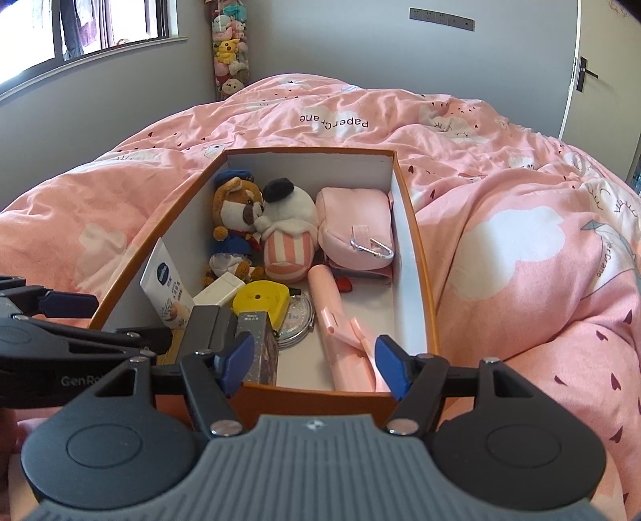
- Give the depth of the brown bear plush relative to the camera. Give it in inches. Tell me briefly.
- Approximately 12.4 inches.
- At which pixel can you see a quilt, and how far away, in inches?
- <521, 224>, 9.5 inches
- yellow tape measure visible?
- yes
